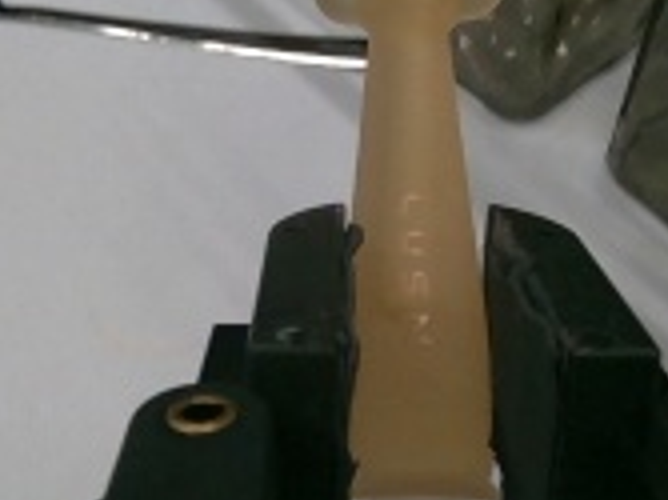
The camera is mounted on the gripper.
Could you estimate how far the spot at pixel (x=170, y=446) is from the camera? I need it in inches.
Somewhere near 2.4 inches.
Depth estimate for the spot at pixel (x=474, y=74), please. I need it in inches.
I'd estimate 8.9 inches.
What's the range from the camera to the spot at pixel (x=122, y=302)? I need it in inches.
The spot at pixel (x=122, y=302) sits about 8.2 inches away.
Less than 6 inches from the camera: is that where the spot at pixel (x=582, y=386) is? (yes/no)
Yes
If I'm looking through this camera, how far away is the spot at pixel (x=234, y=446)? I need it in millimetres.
Maybe 63 millimetres.
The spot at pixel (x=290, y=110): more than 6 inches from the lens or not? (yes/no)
Yes
